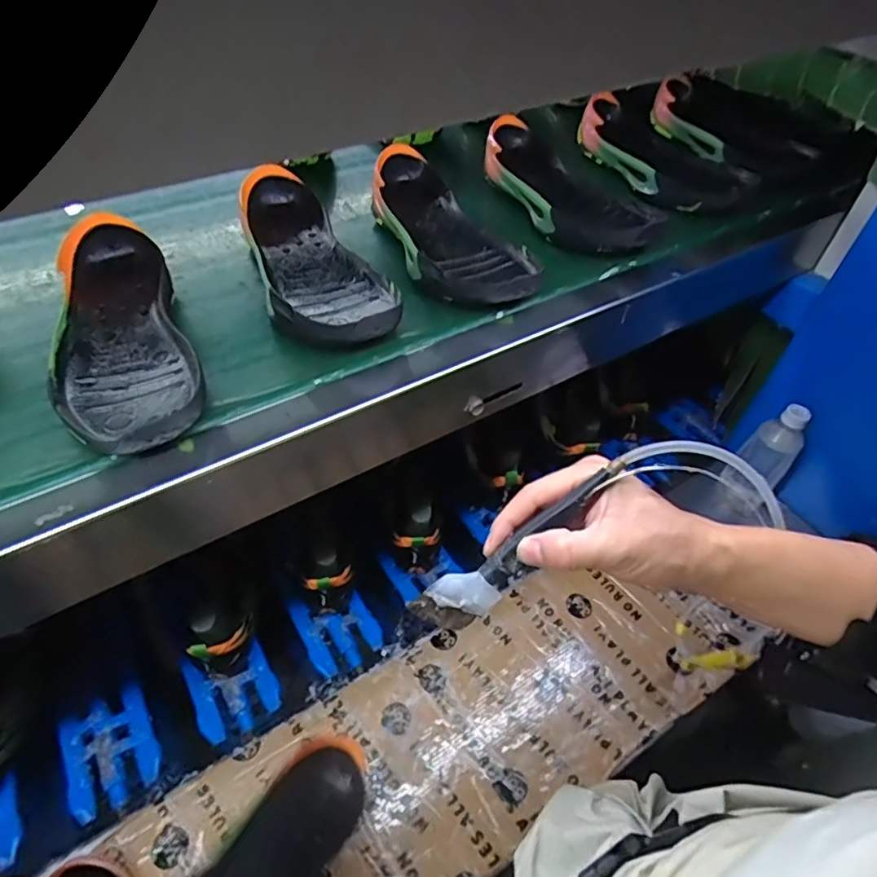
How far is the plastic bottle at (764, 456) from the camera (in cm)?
83.2
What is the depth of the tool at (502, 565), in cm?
35.7
